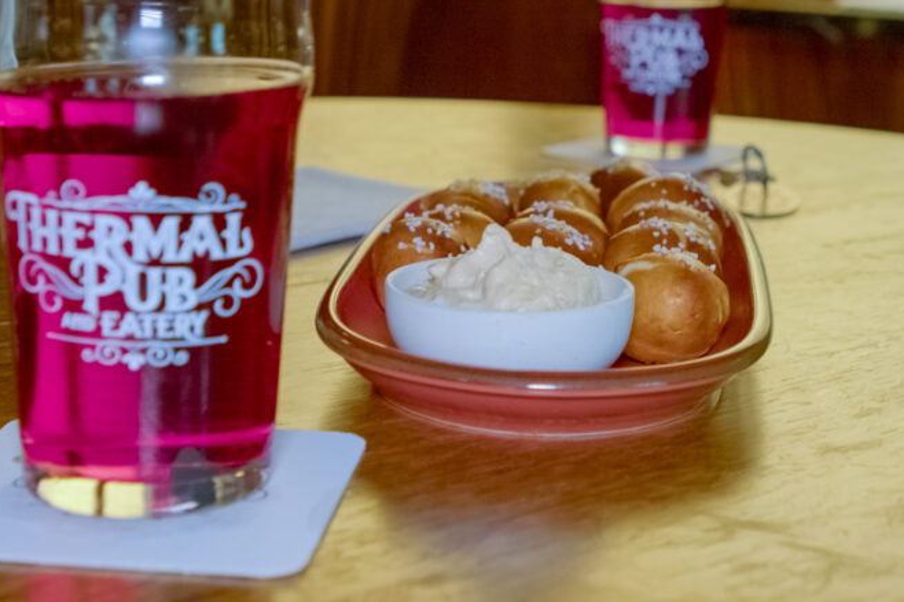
From end to end, how long is the white dipping bowl at pixel <510, 329>?
1. 338 millimeters
2. 75 millimeters
3. 159 millimeters
4. 719 millimeters
2.
what depth is the glass of beer at pixel <144, 194> at
1. 604 millimeters
2. 1051 millimeters
3. 1831 millimeters
4. 3188 millimeters
1.
Range to the white square coaster at pixel <144, 543>?
1. 608 millimeters
2. 1051 millimeters
3. 351 millimeters
1.
